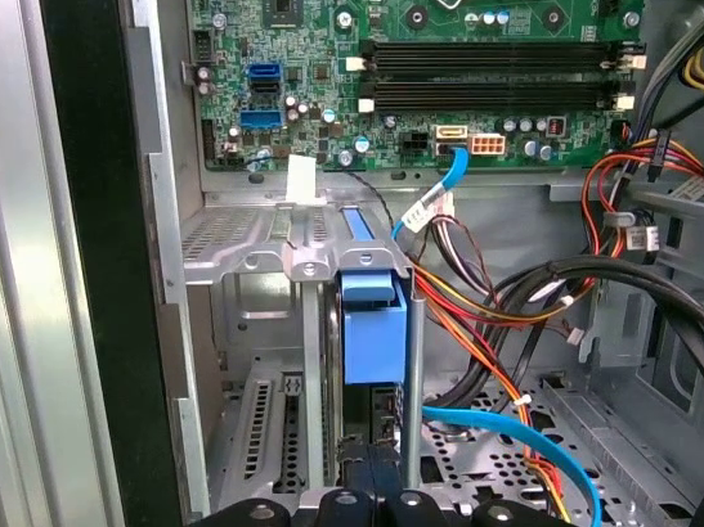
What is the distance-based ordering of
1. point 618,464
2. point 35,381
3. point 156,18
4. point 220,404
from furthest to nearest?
point 35,381 > point 220,404 > point 618,464 > point 156,18

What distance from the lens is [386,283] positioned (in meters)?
0.161

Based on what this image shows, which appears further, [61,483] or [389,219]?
[61,483]

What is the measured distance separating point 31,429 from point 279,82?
0.291 meters

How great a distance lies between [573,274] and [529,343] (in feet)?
0.249

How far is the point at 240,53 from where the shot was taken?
27.1cm

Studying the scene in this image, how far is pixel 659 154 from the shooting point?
10.56 inches

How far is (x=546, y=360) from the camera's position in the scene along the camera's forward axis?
358mm

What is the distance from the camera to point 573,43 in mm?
280

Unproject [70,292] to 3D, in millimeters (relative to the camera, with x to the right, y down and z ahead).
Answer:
(-182, 19, 321)

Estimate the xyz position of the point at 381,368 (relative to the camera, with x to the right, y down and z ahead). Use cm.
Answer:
(1.0, 3.6, 17.4)

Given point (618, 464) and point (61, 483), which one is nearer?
point (618, 464)

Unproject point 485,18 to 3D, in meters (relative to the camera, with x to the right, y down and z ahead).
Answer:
(0.071, -0.131, 0.273)

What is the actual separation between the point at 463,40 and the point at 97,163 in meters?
0.218

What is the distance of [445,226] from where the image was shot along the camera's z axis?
0.984 feet

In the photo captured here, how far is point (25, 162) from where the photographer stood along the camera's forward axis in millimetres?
296

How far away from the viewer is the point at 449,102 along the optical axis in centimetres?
28.3

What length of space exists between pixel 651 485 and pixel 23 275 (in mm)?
380

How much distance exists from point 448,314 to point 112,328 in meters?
0.176

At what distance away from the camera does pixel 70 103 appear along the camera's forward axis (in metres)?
0.127

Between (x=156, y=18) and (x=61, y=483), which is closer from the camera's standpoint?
(x=156, y=18)

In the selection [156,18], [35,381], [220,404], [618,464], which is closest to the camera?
[156,18]

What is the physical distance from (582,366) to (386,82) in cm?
23.6
